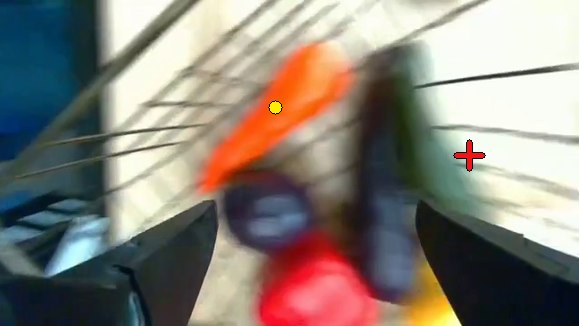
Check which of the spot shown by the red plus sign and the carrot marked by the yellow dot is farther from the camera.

the spot shown by the red plus sign

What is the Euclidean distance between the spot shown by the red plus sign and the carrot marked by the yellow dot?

146 mm

